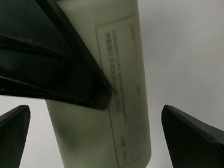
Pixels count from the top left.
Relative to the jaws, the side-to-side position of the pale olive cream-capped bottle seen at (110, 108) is 0.9 cm right.
